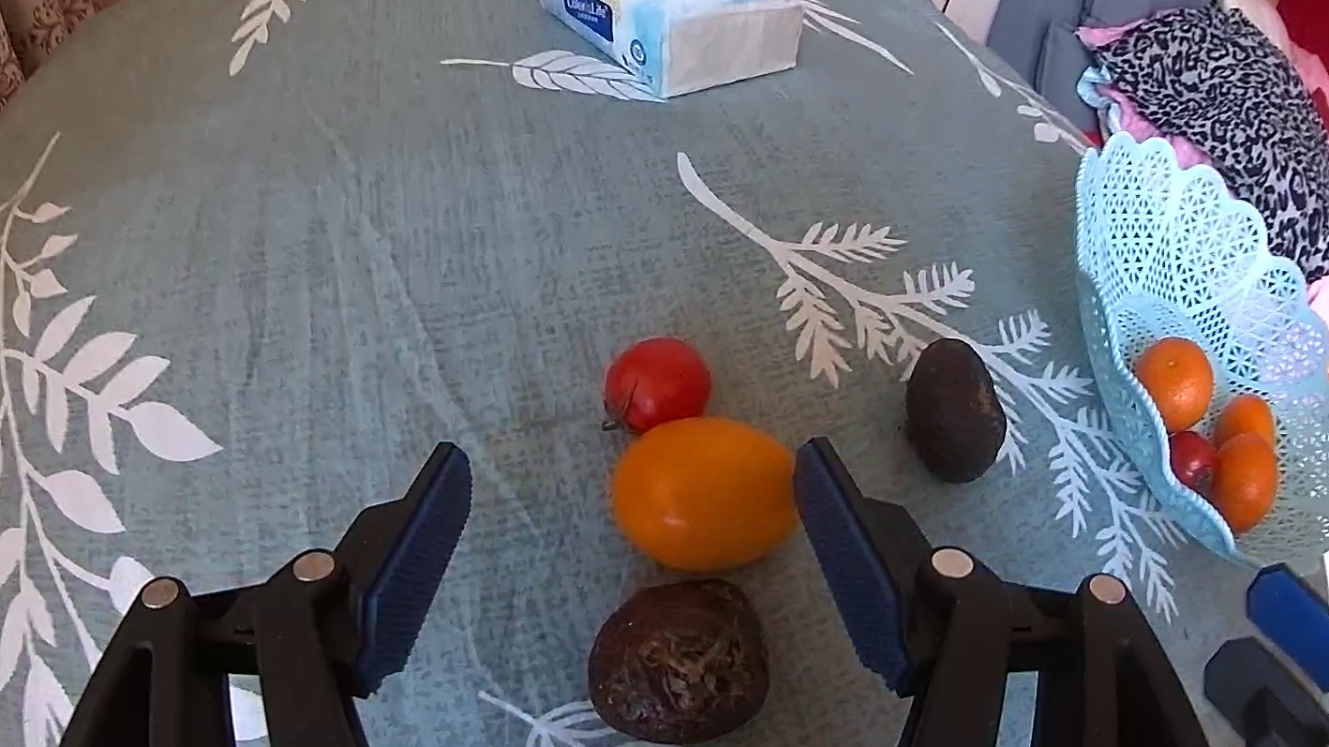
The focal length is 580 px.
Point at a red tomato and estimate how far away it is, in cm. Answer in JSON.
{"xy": [656, 382], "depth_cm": 14.1}
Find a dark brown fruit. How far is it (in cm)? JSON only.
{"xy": [679, 659], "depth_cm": 10.0}
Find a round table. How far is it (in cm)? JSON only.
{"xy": [309, 206], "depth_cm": 19.0}
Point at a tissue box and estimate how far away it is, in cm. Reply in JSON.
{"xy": [667, 7], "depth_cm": 22.2}
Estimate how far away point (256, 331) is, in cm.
15.7
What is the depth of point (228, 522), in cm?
12.0
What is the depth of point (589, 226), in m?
0.199
